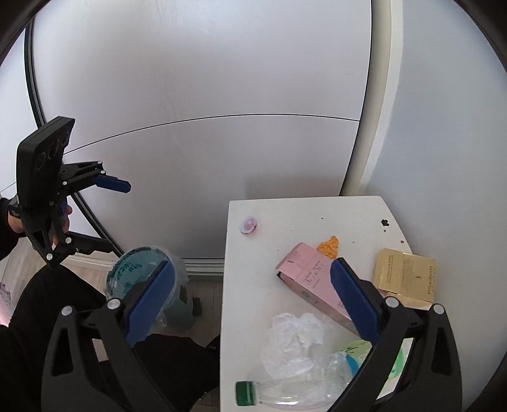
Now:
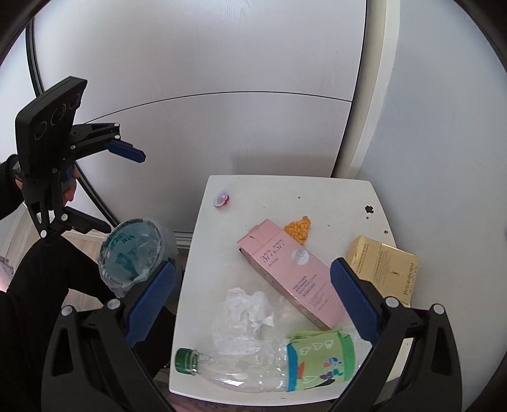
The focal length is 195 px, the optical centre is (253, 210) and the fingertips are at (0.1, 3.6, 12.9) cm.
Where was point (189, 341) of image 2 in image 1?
[240, 373]
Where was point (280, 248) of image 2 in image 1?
[320, 270]
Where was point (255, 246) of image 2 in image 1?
[296, 270]
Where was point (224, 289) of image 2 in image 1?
[268, 316]
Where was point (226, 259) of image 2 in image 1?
[264, 285]
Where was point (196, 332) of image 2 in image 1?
[245, 362]
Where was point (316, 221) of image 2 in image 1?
[342, 239]
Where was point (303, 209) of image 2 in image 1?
[328, 229]
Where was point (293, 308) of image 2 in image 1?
[336, 324]
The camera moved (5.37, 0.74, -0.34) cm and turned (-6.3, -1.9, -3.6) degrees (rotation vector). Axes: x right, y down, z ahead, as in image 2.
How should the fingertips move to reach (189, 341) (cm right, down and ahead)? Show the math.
In image 1: (240, 373)
Lens distortion: too large to triangulate
Estimated depth ≈ 17.1 cm
Right of the camera ≈ -7.0 cm
Down from the camera ≈ 14.5 cm
Offset = (right, down, depth) - fingertips = (-7.0, 14.5, 17.1) - (0.1, 3.6, 12.9) = (-7.1, 10.9, 4.2) cm
Is that point where the fingertips would close? no
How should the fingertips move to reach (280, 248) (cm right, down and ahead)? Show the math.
In image 1: (320, 270)
Lens distortion: too large to triangulate
Estimated depth ≈ 24.0 cm
Right of the camera ≈ 3.5 cm
Down from the camera ≈ 4.8 cm
Offset = (right, down, depth) - fingertips = (3.5, 4.8, 24.0) - (0.1, 3.6, 12.9) = (3.4, 1.2, 11.1) cm
Is that point where the fingertips would close? no
